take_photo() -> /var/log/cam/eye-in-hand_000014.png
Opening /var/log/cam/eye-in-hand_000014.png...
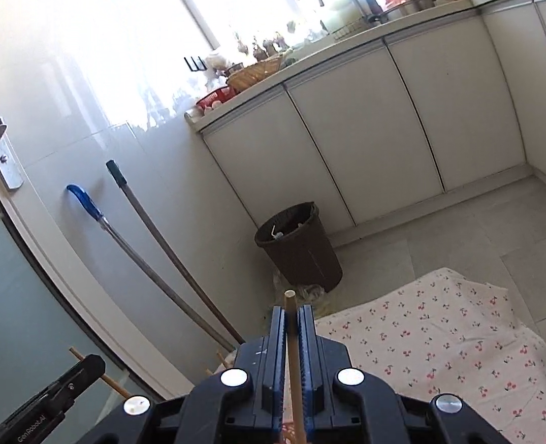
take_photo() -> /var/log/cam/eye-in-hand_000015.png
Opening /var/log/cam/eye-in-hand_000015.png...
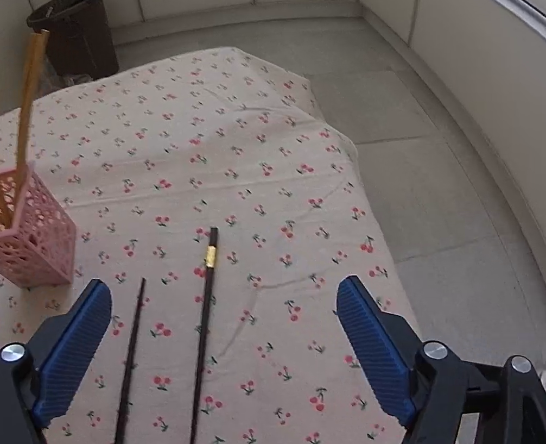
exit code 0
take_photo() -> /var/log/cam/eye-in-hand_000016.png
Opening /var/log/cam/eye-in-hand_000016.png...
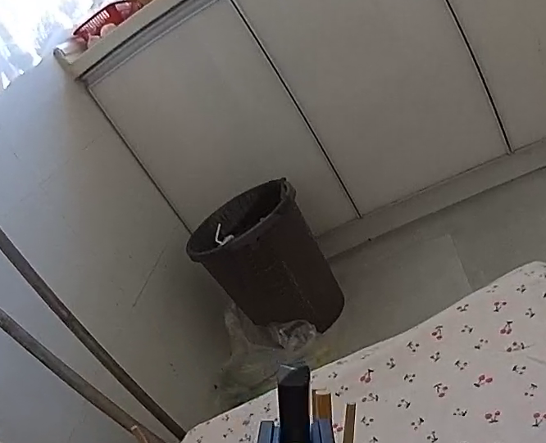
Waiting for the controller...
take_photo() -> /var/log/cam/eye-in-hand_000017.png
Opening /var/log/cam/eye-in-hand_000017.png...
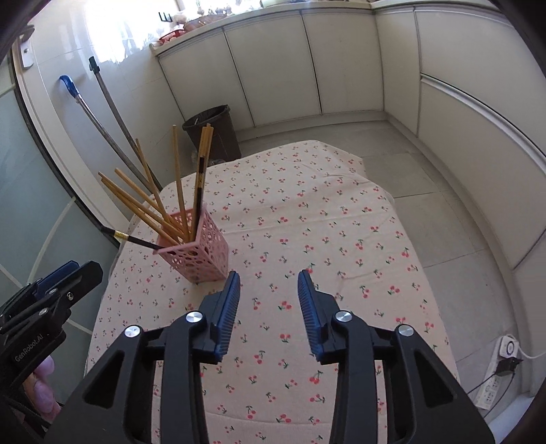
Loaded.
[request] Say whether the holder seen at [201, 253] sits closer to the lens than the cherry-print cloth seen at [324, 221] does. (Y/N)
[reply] Y
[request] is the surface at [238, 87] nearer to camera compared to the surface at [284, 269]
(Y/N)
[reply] N
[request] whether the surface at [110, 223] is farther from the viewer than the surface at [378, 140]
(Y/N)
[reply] N
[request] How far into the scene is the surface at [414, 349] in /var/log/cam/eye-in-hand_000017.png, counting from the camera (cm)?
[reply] The depth is 5.0 cm.
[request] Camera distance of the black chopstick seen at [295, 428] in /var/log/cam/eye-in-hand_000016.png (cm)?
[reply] 11.3 cm.
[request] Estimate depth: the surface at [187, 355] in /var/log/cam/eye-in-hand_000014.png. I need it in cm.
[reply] Estimated at 76.9 cm.
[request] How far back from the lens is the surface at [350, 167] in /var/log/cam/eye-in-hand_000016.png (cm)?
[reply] Around 116.3 cm.
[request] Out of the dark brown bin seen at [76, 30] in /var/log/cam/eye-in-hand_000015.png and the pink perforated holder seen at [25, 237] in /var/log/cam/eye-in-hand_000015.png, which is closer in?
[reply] The pink perforated holder.
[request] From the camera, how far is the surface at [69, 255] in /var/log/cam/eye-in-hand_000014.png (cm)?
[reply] Roughly 47.6 cm from the viewpoint.
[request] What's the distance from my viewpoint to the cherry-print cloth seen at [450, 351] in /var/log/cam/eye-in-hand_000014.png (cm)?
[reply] Roughly 38.9 cm.
